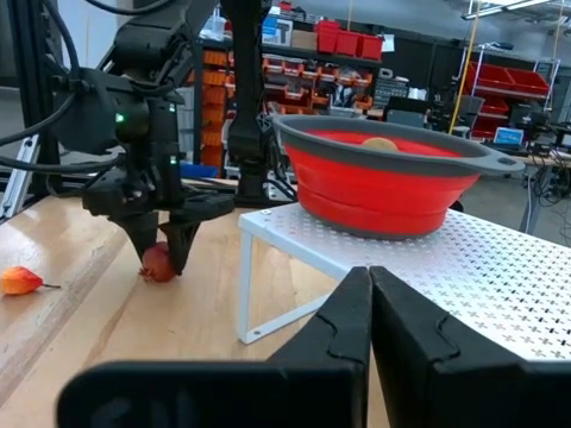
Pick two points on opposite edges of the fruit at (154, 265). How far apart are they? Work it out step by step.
Real size ≈ 4.3 cm
Endpoints: (150, 248), (159, 282)
Size in pixels = √((159 - 150)² + (282 - 248)²) = 35 px
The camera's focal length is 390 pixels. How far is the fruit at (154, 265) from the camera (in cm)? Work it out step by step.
Distance from the camera = focal length · real size / size in pixels = 390 · 4.3 / 35 = 47.9 cm
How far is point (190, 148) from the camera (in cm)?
266.1
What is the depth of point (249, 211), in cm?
73.3
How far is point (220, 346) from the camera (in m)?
0.377
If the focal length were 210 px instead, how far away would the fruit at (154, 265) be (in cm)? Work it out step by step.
Distance from the camera = focal length · real size / size in pixels = 210 · 4.3 / 35 = 25.8 cm
